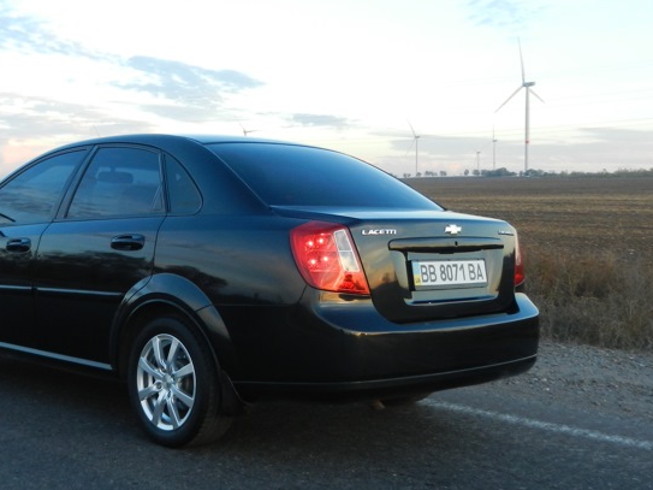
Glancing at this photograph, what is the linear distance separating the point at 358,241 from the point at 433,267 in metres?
0.46

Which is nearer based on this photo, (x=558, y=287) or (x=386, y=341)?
(x=386, y=341)

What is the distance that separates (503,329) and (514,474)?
0.72 meters

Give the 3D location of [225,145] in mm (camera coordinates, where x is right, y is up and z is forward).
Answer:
(-540, 533, 5152)

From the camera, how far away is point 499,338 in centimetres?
478

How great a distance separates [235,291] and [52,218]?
169 centimetres

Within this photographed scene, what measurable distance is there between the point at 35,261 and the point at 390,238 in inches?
87.8

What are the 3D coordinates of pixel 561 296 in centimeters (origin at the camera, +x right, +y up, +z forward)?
(245, -54, 1032)

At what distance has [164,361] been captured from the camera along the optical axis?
475 centimetres

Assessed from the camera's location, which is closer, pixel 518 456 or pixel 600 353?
pixel 518 456

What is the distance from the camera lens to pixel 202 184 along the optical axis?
481 centimetres

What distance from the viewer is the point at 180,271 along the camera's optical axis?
462cm

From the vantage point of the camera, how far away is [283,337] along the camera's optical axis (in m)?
4.26

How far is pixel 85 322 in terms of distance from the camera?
5125 mm

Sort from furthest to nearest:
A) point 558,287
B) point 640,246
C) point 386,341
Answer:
point 640,246 → point 558,287 → point 386,341

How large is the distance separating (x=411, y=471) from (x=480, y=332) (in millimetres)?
729

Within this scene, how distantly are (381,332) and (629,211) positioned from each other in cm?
3648

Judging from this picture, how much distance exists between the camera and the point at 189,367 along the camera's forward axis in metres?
4.62

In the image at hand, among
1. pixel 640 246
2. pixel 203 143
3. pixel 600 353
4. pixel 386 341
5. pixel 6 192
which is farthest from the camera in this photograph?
pixel 640 246

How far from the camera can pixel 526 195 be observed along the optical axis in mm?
63040

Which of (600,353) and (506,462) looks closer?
(506,462)

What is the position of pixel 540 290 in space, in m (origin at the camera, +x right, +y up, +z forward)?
(2.34, -0.50, 10.82)

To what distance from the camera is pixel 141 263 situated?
15.8 ft
